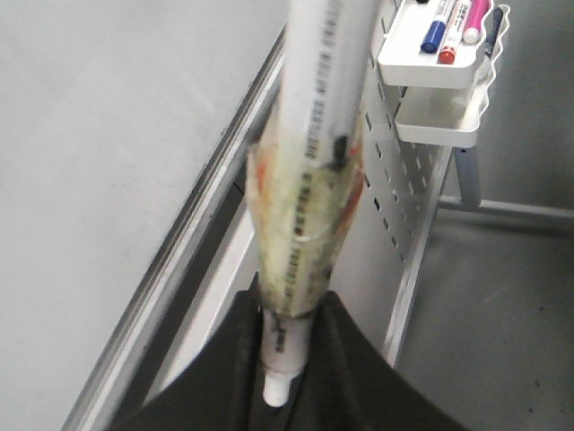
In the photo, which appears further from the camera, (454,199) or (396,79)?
(454,199)

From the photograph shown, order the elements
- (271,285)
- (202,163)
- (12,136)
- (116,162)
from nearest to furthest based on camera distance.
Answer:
(271,285) < (12,136) < (116,162) < (202,163)

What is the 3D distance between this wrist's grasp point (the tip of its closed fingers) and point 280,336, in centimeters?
1.6

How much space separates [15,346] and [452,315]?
36.57 inches

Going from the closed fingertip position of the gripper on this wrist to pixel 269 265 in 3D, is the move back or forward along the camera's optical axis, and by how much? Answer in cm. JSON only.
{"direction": "back", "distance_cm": 2.6}

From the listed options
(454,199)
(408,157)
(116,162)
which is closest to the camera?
(116,162)

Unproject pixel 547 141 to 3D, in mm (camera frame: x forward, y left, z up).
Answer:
(1031, -600, 129)

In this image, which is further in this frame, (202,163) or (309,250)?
(202,163)

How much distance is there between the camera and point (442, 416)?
0.065m

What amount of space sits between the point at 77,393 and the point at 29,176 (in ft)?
0.289

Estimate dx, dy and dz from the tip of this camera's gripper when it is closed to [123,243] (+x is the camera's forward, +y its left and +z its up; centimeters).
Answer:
(6.9, 6.8, 1.4)

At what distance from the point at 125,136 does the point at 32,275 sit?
0.061 meters

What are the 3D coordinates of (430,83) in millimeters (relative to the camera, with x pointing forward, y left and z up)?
(406, -130, 104)

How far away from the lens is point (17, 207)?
148 millimetres

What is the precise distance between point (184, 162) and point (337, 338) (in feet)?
0.468

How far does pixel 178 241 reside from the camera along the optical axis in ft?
0.692

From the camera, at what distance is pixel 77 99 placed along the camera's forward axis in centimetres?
16.0

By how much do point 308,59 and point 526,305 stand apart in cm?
99.4

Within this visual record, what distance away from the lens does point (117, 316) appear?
0.188 m

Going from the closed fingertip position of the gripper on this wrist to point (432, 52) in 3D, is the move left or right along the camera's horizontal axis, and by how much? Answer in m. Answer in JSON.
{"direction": "right", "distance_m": 0.137}

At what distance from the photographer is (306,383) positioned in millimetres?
119

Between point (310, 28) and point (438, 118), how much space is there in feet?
1.451

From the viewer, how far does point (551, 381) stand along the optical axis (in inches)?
32.37

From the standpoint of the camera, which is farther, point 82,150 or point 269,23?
point 269,23

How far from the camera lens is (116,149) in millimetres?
177

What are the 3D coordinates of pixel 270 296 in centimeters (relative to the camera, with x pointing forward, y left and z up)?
(9.5, 0.4, -2.1)

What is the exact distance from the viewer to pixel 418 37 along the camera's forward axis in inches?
17.18
